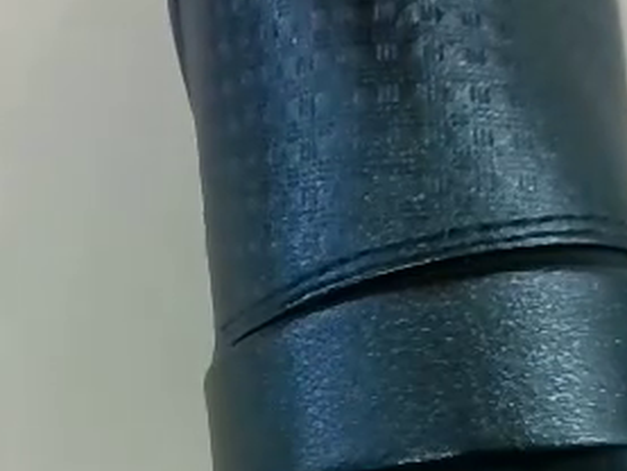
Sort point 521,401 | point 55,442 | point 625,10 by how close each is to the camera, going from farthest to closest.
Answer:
point 55,442, point 625,10, point 521,401

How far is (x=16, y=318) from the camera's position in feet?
0.81

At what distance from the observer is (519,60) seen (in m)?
0.10

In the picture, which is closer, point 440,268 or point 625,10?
point 440,268

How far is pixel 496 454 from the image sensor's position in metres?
0.09

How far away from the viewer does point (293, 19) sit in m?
0.11

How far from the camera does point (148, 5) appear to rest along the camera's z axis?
22.6 centimetres

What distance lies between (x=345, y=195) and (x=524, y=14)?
3.6cm

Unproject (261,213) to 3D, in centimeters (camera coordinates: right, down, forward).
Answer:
(-0.7, -0.3, 10.8)

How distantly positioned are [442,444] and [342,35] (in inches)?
2.06

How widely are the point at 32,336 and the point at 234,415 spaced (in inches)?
6.28

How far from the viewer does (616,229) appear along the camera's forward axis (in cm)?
10.3

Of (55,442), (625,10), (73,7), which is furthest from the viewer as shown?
(55,442)

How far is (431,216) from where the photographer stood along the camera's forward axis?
0.10 m

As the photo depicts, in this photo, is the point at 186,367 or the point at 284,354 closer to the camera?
the point at 284,354

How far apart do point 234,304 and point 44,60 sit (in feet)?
0.51

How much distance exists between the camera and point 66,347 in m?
0.24

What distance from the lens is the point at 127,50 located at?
22.8 centimetres

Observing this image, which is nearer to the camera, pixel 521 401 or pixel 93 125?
pixel 521 401

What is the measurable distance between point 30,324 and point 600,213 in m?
0.19

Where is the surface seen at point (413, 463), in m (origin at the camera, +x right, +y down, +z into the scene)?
(0.012, 0.026, 0.092)

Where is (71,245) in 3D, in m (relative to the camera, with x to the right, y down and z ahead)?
(-0.073, 0.002, 0.240)

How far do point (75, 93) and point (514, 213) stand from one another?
169mm
